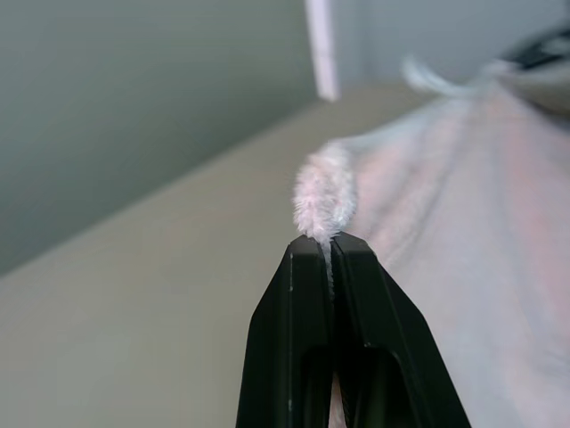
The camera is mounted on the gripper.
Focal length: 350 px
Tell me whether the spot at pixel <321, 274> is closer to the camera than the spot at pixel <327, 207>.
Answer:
yep
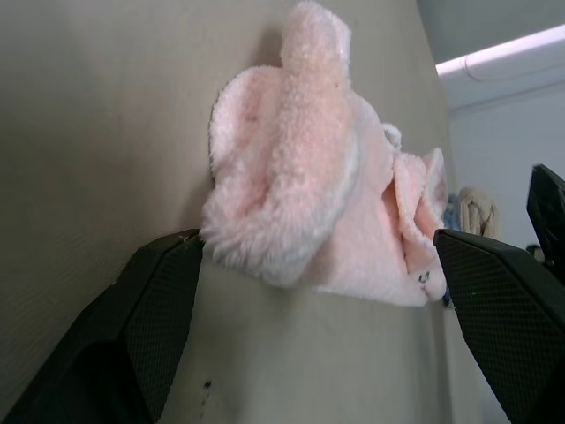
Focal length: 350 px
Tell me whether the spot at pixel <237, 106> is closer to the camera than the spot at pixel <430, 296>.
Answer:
yep
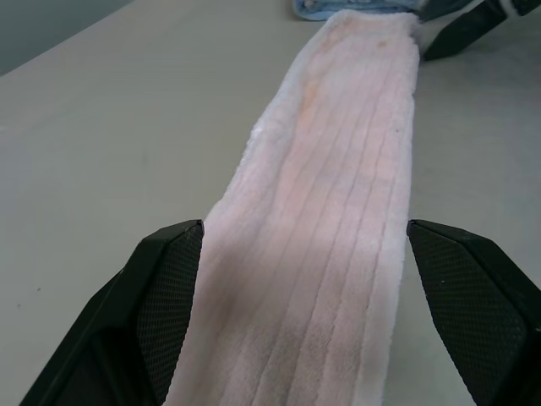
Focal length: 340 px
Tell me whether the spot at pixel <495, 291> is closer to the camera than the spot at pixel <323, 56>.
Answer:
yep
